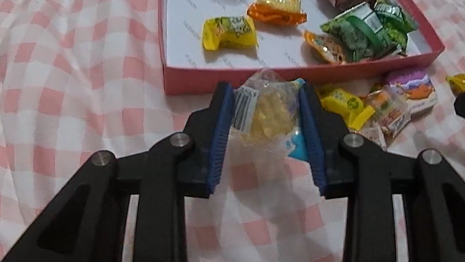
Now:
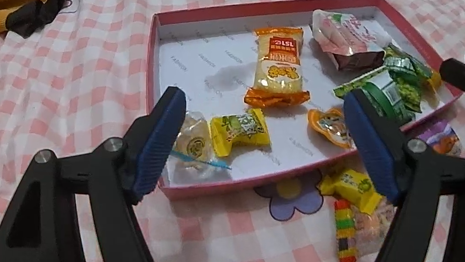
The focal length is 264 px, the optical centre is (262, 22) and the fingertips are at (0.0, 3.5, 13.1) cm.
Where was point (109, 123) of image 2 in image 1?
[116, 17]
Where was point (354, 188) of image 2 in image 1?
[343, 104]
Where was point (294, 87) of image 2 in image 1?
[294, 7]
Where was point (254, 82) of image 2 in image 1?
out of view
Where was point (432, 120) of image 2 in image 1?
[413, 67]
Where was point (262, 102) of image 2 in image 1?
[263, 17]
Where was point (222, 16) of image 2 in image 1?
out of view
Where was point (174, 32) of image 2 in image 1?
out of view
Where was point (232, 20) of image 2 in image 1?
out of view
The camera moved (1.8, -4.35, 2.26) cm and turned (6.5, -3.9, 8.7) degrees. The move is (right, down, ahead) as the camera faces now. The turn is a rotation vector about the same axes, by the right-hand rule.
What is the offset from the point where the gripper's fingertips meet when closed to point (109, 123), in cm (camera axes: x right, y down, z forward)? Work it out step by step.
Match in image 1: (116, 17)
Lens distortion: too large to triangulate
Estimated depth ≈ 16.7 cm
Right of the camera ≈ -11.7 cm
Down from the camera ≈ 7.7 cm
From the fingertips = (right, down, depth) - fingertips = (-11.7, 7.7, 16.7) - (0.0, 3.5, 13.1) = (-11.7, 4.2, 3.6) cm
Would the fingertips close on that exact spot? no
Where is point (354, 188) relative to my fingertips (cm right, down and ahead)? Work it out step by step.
Match in image 1: (343, 104)
Lens distortion: too large to triangulate
Estimated depth ≈ 14.4 cm
Right of the camera ≈ 6.2 cm
Down from the camera ≈ 11.2 cm
From the fingertips = (right, down, depth) - fingertips = (6.2, 11.2, 14.4) - (0.0, 3.5, 13.1) = (6.2, 7.7, 1.3) cm
Would the fingertips close on that exact spot? no
